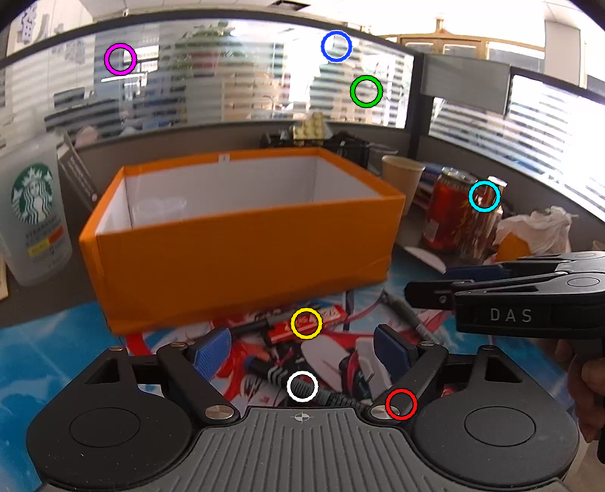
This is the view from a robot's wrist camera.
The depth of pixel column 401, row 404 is 6.2 cm.
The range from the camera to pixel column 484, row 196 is 33.2 cm.
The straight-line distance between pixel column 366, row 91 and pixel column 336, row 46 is 12.7 cm.
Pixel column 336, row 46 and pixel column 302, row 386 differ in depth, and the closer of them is pixel column 302, row 386.
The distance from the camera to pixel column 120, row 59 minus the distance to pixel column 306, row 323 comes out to 5.3 cm.
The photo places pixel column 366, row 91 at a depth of 53.6 cm.
